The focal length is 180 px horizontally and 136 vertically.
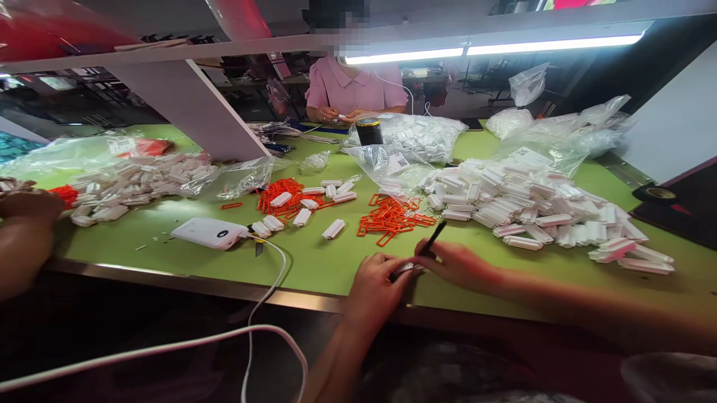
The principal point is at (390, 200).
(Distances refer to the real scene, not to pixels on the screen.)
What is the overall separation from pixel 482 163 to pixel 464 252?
13.20 inches

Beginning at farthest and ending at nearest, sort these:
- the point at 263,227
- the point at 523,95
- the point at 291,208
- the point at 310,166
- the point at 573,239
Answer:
the point at 523,95, the point at 310,166, the point at 291,208, the point at 263,227, the point at 573,239

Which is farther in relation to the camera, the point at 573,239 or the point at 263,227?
the point at 263,227

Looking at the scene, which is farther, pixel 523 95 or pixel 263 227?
pixel 523 95

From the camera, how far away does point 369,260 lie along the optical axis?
11.48 inches

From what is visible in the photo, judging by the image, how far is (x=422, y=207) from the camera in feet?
1.393

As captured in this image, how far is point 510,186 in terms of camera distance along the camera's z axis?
376mm

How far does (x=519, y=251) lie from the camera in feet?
1.073

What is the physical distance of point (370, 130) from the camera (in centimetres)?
47.3

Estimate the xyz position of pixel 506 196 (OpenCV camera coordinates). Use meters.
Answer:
(0.240, -0.010, 0.376)

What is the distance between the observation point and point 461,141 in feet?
2.403

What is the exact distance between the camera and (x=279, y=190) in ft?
1.608

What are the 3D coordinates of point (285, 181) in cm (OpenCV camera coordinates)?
(-30.1, -7.2, 52.5)

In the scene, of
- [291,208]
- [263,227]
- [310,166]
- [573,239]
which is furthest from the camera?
[310,166]

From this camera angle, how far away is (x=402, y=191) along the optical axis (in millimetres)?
422

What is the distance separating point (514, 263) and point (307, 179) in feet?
1.883

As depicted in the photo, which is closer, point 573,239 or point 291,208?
point 573,239

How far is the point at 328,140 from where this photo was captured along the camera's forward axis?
0.743m

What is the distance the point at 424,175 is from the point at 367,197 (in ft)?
0.587

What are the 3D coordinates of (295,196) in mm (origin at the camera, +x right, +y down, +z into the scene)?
(-250, -15, 481)

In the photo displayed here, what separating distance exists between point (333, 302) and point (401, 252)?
154 millimetres

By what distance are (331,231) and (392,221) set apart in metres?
0.127

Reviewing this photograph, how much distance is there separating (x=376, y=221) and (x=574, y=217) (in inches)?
15.16
